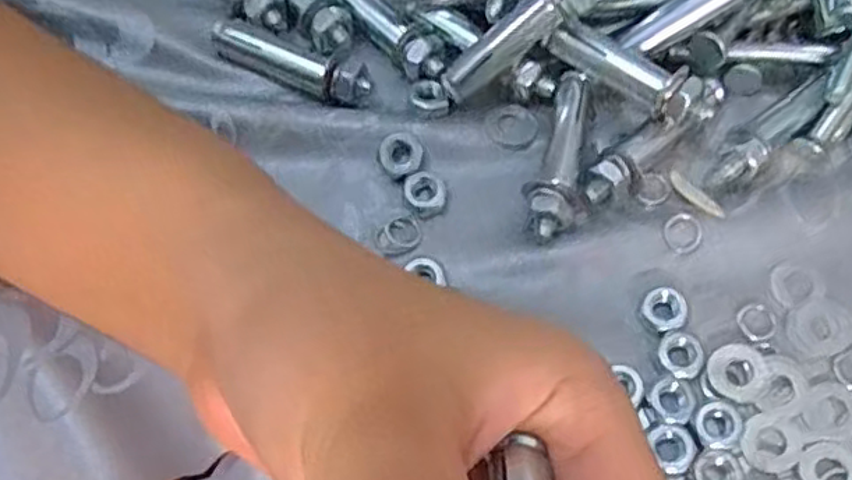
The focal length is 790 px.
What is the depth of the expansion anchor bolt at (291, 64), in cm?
25.1
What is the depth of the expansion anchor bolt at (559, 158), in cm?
23.8
